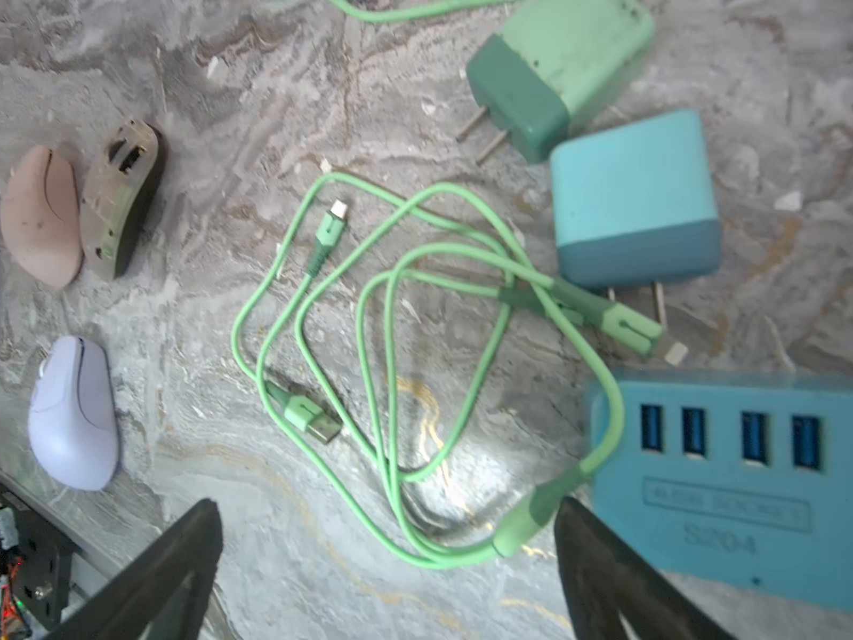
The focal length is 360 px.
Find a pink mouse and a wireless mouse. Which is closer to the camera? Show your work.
Pink mouse: pixel (42, 215), depth ≈ 28.0 cm
Wireless mouse: pixel (120, 199), depth ≈ 24.5 cm
Depths: 24.5 < 28.0
Answer: wireless mouse
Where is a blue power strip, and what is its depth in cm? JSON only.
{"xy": [757, 476], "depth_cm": 9.5}
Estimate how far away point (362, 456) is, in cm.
18.2
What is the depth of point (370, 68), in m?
0.18
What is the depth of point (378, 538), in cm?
17.4
